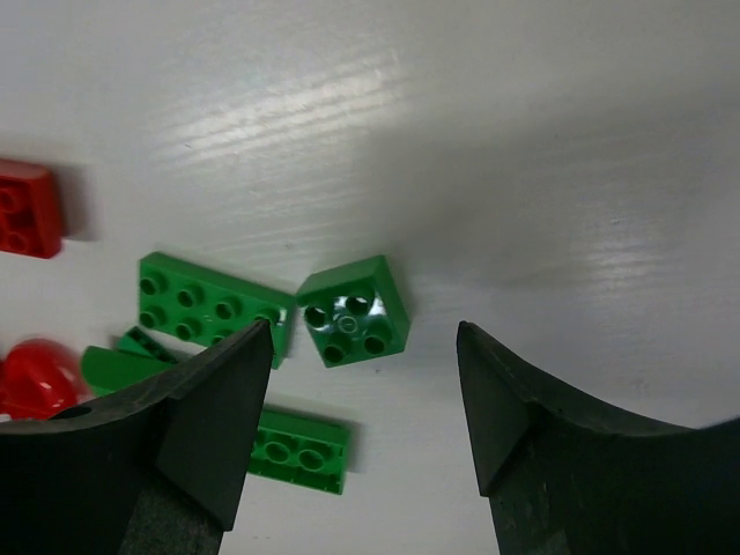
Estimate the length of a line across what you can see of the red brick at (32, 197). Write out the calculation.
Real size ≈ 3.6 cm
Opposite edges: (32, 163), (32, 256)
Apparent size = 256 - 163 = 93 px
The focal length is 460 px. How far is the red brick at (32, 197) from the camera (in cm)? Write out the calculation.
Distance = focal length × real size / apparent size = 460 × 3.6 / 93 = 17.8 cm
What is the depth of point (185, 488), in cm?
8.5
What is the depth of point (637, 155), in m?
0.138
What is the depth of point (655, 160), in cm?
13.8
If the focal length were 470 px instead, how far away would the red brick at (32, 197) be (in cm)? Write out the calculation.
Distance = focal length × real size / apparent size = 470 × 3.6 / 93 = 18.2 cm
